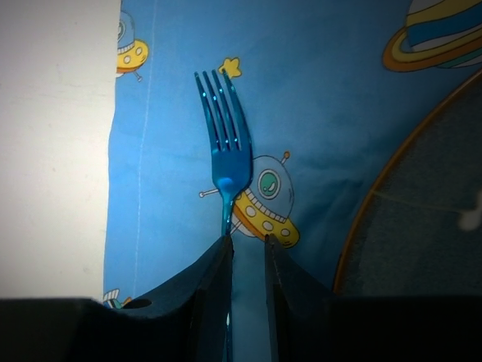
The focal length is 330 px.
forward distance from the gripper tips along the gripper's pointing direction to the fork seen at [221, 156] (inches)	1.5
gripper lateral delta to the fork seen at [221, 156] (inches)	0.5 to the left
